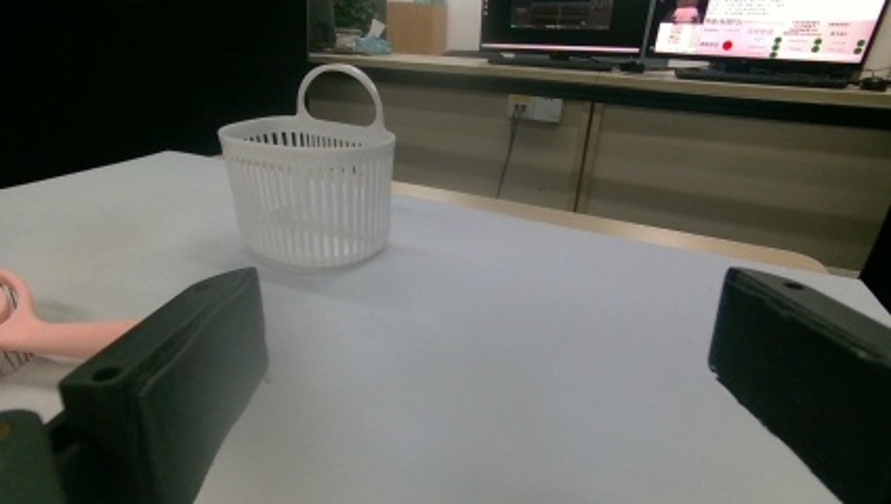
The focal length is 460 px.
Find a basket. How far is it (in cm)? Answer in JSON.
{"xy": [307, 164], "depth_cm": 30.7}
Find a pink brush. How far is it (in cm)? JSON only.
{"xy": [72, 341], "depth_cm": 22.2}
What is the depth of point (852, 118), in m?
0.932
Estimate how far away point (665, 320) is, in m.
0.301
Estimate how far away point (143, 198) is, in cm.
47.6
